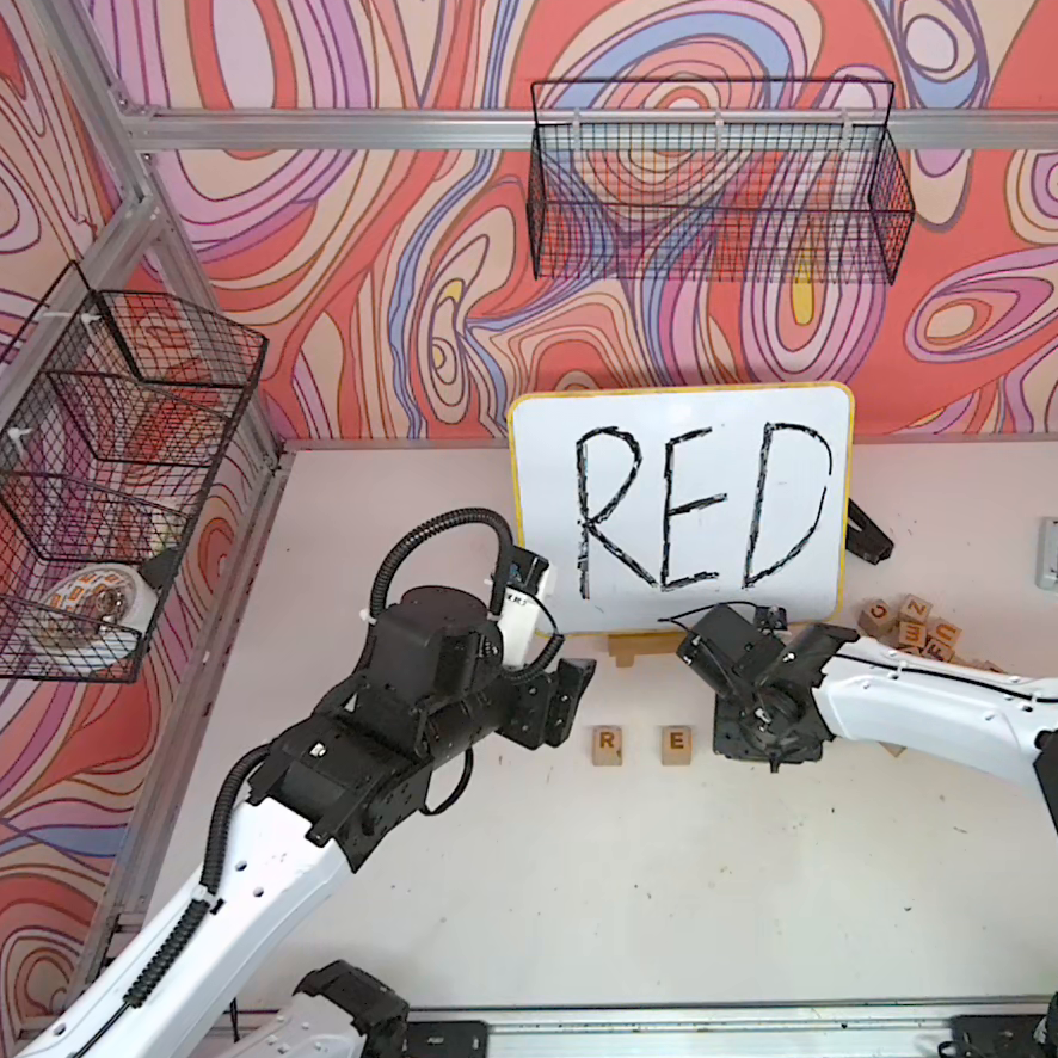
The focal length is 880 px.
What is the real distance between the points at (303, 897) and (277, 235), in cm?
80.3
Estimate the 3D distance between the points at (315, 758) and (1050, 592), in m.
0.875
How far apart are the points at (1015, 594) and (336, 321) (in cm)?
91.2
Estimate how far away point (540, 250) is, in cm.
89.4
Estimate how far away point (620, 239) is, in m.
1.022
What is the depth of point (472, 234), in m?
1.026
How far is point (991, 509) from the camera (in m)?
1.143
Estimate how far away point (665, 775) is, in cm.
91.8
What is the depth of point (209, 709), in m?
0.987
